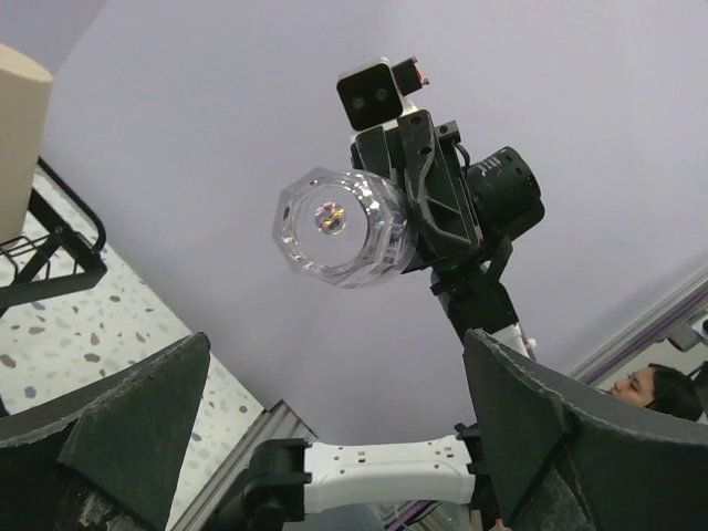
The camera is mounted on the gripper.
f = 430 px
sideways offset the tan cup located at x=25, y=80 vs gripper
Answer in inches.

left by 8.0

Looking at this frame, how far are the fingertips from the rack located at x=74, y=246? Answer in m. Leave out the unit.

0.290

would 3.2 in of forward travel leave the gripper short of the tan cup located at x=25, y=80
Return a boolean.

true

